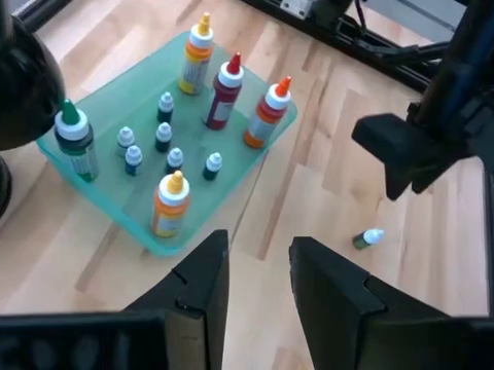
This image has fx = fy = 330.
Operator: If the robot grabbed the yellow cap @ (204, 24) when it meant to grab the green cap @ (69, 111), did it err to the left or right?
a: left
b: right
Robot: b
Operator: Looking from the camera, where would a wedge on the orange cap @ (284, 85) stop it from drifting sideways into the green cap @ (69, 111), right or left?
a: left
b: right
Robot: a
